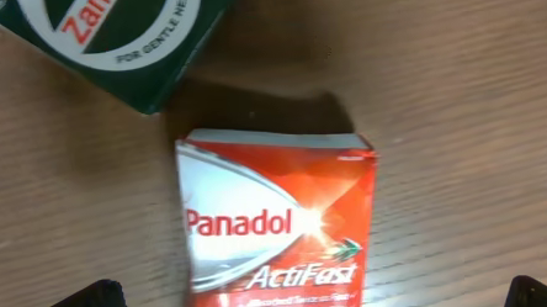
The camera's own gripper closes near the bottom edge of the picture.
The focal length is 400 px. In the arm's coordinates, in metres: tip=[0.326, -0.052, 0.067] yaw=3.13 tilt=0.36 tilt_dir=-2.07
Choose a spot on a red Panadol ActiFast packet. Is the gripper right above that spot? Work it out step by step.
Red Panadol ActiFast packet: at (276, 242)
Where the gripper would land: (281, 236)
Gap right in the image ≈ -0.001 m
Gap up in the image ≈ -0.002 m
Image right, in the arm's axes = (cos(yaw), sin(yaw)) = (cos(3.13), sin(3.13)) = (-1.000, 0.012)
Image up, in the arm's axes = (-sin(yaw), cos(yaw)) = (-0.012, -1.000)
Move = gap right × image right + gap up × image up = -0.001 × (-1.000, 0.012) + (-0.002) × (-0.012, -1.000) = (0.001, 0.002) m
Target = tip + move = (0.326, -0.052) + (0.001, 0.002) = (0.327, -0.050) m
Distance to move = √(0.001² + 0.002²) = 0.002 m
Lined up (within 0.02 m)? 0.002 < 0.02, so yes
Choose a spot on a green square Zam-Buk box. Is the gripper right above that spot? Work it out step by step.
Green square Zam-Buk box: at (111, 3)
Where the gripper would land: (281, 236)
Gap right in the image ≈ -0.054 m
Gap up in the image ≈ 0.078 m
Image right, in the arm's axes = (cos(yaw), sin(yaw)) = (cos(3.13), sin(3.13)) = (-1.000, 0.012)
Image up, in the arm's axes = (-sin(yaw), cos(yaw)) = (-0.012, -1.000)
Move = gap right × image right + gap up × image up = -0.054 × (-1.000, 0.012) + 0.078 × (-0.012, -1.000) = (0.053, -0.079) m
Target = tip + move = (0.326, -0.052) + (0.053, -0.079) = (0.379, -0.131) m
Distance to move = √(0.053² + (-0.079)²) = 0.095 m
Lined up (within 0.02 m)? 0.095 ≥ 0.02, so no
